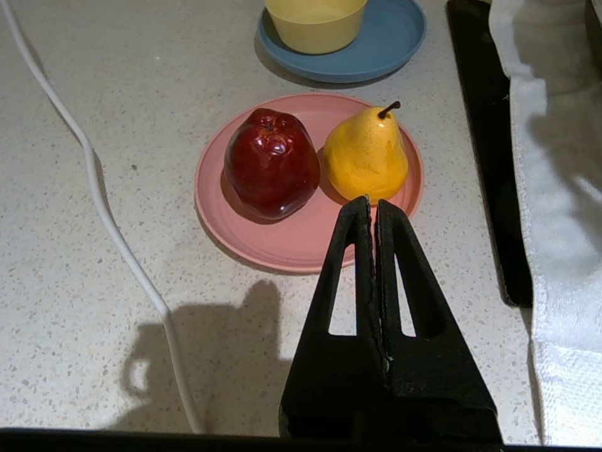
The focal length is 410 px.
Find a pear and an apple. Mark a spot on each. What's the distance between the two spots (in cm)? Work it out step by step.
Pear: at (364, 152), depth ≈ 31.6 cm
Apple: at (272, 171), depth ≈ 30.4 cm
Difference in the image plane ≈ 7.1 cm
Depth difference = 31.6 − 30.4 = 1.2 cm
Total distance = √(difference in the image plane² + depth difference²) = √(7.1² + 1.2²) = 7.2 cm
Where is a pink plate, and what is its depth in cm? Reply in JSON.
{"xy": [283, 245], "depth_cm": 35.1}
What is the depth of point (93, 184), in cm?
39.3
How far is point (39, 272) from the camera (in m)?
0.343
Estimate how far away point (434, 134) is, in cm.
43.3
